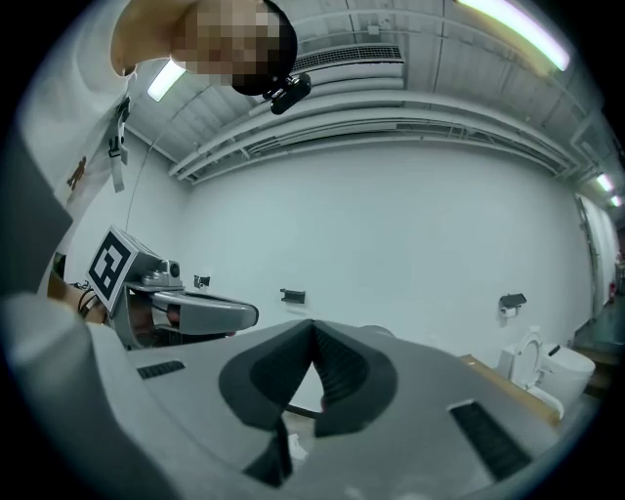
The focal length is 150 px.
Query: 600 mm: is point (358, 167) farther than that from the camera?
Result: yep
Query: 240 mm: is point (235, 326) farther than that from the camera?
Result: nope
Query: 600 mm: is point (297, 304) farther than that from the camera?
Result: yep
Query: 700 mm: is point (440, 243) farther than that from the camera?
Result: yep
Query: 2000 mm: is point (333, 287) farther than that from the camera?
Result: nope
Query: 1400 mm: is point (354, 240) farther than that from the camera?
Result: nope
